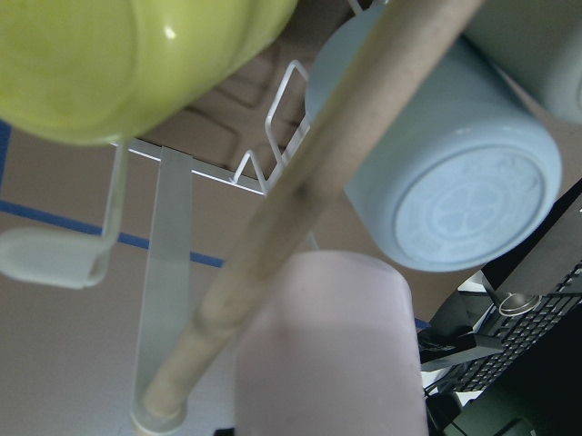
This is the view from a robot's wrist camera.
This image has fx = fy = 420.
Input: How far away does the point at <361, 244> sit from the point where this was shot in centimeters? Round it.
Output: 36 centimetres.
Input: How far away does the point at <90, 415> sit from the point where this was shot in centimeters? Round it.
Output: 48 centimetres.
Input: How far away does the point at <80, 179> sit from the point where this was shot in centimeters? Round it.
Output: 28 centimetres.
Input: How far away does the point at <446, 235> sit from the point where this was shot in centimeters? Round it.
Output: 13 centimetres.
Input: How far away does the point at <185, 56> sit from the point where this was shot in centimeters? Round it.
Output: 8 centimetres.
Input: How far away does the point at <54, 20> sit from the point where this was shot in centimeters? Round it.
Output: 7 centimetres.
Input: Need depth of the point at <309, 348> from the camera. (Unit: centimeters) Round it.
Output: 12 centimetres.
